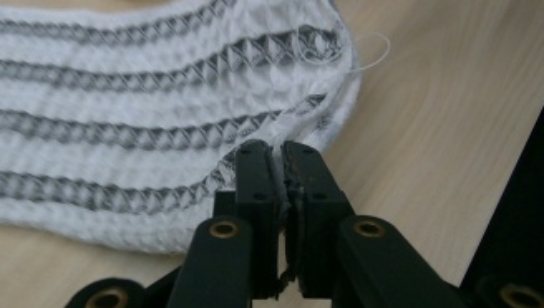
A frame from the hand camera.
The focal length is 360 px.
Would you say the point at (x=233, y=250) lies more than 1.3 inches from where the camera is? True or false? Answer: True.
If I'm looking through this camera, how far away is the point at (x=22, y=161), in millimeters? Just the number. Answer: 175
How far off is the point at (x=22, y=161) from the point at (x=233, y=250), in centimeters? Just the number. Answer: 16.6
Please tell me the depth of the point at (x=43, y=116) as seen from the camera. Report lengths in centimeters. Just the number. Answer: 18.7
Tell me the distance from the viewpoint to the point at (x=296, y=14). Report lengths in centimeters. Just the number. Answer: 14.5
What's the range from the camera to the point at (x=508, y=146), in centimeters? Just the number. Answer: 17.4
